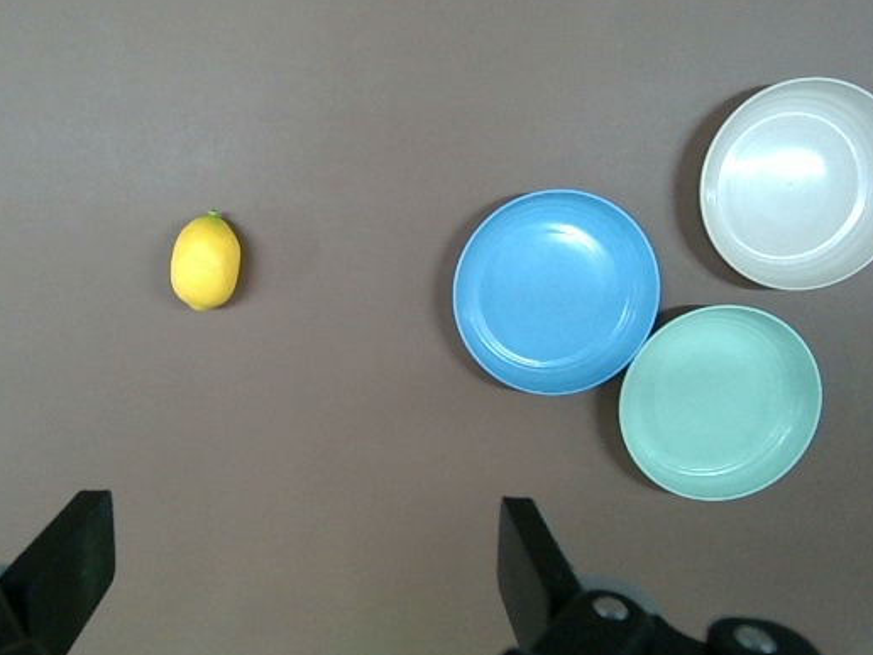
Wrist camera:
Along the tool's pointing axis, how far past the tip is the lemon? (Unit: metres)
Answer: 0.427 metres
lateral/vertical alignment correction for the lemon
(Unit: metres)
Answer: 0.118 metres left; 0.047 metres up
